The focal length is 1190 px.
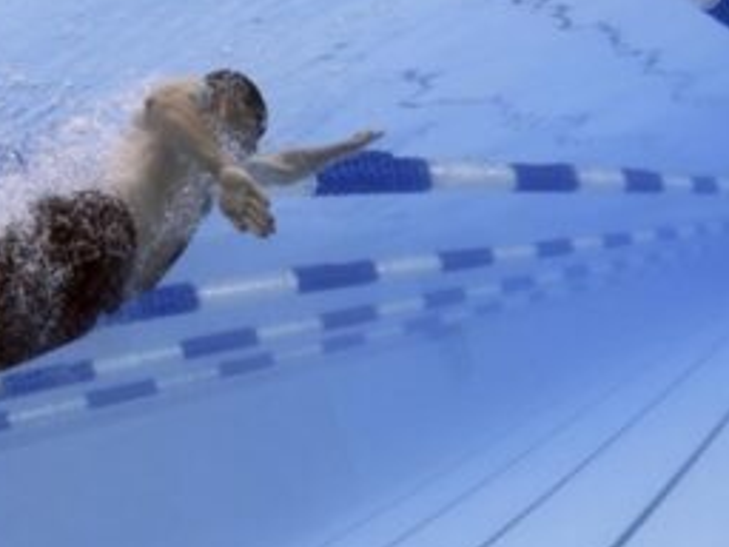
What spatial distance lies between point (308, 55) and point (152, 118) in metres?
3.17

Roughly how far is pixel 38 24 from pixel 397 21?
6.87 feet

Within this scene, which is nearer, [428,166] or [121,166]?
[121,166]

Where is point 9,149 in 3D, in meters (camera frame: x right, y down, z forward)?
(-1.85, -0.64, 6.05)

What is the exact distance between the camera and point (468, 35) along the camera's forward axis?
6.88 meters

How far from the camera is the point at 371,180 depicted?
583 centimetres

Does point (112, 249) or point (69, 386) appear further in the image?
point (69, 386)

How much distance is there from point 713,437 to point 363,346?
216 inches

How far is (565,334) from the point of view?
53.4ft

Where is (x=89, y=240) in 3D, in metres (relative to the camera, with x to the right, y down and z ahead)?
(-0.71, -0.08, 3.01)

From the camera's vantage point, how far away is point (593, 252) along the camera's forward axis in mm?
16300

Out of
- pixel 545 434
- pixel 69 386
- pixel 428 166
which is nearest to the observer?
pixel 428 166

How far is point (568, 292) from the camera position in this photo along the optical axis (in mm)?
17024

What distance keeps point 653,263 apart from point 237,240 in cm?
1375

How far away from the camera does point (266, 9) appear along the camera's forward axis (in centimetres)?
572

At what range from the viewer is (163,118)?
10.6ft

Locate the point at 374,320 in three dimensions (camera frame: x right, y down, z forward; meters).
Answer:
(0.08, 0.47, 11.83)

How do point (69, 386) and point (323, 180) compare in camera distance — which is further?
point (69, 386)

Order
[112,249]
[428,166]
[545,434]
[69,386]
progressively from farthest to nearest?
[545,434] → [69,386] → [428,166] → [112,249]

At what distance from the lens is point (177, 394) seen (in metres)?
9.29

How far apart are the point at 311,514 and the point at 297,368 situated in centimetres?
139

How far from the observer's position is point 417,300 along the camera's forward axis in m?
12.5

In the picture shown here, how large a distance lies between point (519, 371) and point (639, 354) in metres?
1.55
